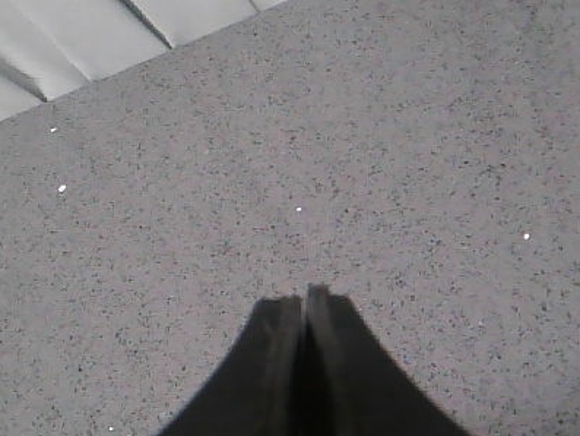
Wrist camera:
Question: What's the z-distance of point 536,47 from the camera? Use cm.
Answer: The depth is 49.9 centimeters.

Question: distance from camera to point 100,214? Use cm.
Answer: I'd estimate 58.9 centimeters.

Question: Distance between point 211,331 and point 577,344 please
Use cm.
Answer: It's about 23.1 centimeters.

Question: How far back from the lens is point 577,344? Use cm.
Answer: Maybe 39.1 centimeters.

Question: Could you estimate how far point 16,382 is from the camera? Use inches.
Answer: 21.0 inches, roughly.

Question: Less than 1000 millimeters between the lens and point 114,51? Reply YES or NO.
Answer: YES

